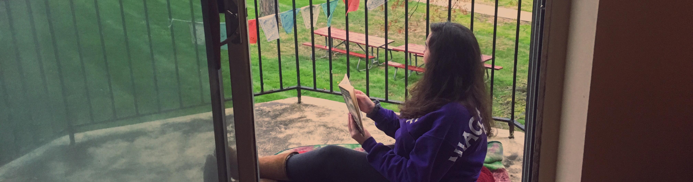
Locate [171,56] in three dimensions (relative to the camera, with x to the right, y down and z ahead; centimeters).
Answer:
(-43, -8, 118)

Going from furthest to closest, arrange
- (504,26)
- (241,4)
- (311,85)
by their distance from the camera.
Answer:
(504,26) → (311,85) → (241,4)

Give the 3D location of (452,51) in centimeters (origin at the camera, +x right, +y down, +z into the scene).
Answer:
(41, -16, 185)

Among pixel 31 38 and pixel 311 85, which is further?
pixel 311 85

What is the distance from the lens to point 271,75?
6160 mm

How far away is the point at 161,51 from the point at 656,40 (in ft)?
4.62

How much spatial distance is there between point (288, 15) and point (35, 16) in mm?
3040

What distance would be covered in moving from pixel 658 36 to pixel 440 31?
73 cm

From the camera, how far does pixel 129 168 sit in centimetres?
118

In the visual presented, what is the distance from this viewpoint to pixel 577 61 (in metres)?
1.53

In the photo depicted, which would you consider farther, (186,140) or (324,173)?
(324,173)

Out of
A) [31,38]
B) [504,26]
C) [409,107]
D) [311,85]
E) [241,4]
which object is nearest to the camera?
[31,38]

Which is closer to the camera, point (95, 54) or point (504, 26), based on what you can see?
point (95, 54)

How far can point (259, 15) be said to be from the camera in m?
4.09

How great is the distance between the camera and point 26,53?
0.92 m

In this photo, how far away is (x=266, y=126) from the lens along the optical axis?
395 cm

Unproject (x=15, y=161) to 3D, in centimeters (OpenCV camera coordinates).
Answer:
(-67, 14, 96)

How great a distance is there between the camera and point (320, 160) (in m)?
2.08

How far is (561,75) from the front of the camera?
1622 mm

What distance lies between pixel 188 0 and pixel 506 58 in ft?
18.6

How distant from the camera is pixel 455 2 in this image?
5.63 metres

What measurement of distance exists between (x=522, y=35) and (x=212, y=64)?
6387 millimetres

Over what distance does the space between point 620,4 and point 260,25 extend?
4191 millimetres
